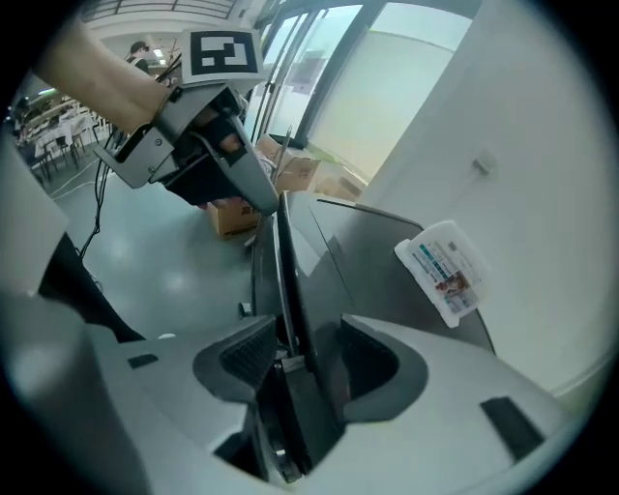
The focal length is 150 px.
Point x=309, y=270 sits 5.2in from the camera.
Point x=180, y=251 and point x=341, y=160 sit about 55.9in from each other.
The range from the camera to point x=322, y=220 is 7.6in.
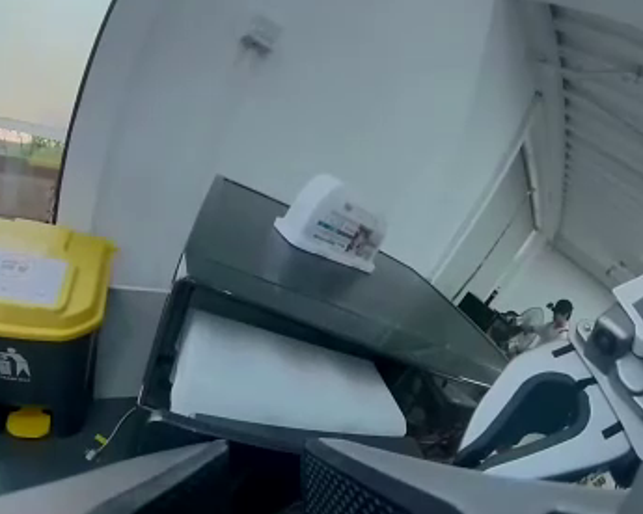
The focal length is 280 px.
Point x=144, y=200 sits 27.0in from the camera.
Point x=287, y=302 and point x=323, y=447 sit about 5.0in from each other.
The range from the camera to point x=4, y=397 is 14.0in.
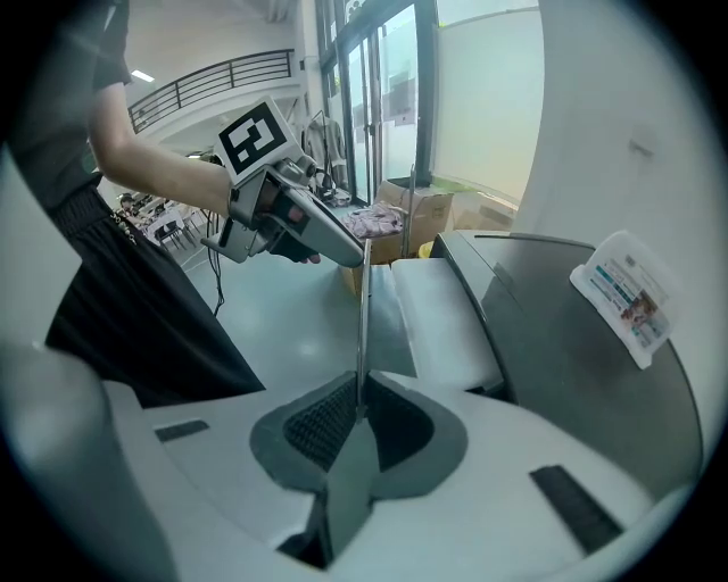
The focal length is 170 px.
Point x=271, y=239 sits 7.3in from the camera.
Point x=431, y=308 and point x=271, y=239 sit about 7.7in from each other.
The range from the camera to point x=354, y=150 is 81.9in.
